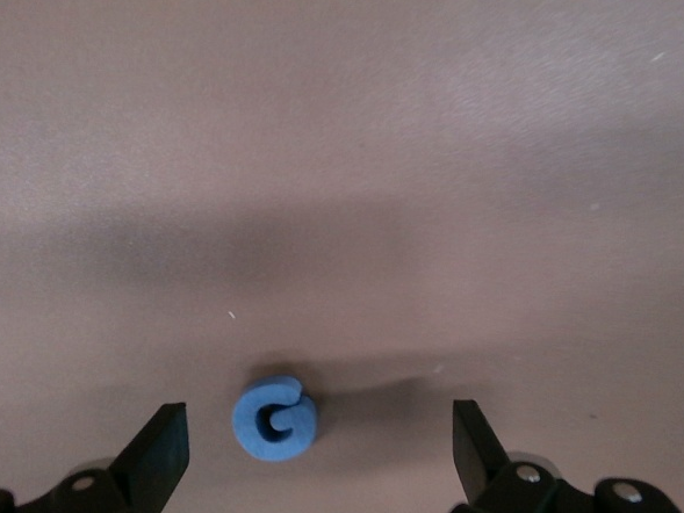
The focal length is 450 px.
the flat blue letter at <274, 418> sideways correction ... left: 1.8 cm
